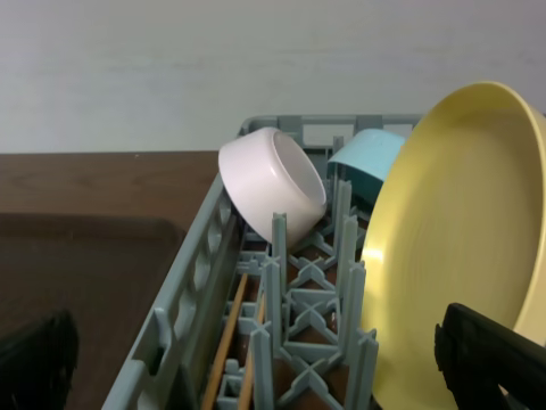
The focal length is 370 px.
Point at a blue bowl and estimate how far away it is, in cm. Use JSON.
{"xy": [373, 160], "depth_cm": 31.4}
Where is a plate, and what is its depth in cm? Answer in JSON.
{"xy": [471, 228], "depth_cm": 21.2}
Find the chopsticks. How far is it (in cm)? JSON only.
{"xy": [221, 355], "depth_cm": 26.1}
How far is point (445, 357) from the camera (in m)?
0.093
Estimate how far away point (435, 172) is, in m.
0.253
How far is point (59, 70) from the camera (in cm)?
58.1
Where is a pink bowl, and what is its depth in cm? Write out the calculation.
Location: (272, 182)
Edges: (242, 138), (306, 234)
Span in the image = √((306 − 242)² + (234 − 138)²) = 115 px
Actual span ≈ 10.3 cm
Distance = focal length × actual span / span in the image = 370 × 10.3 / 115 = 33.1 cm
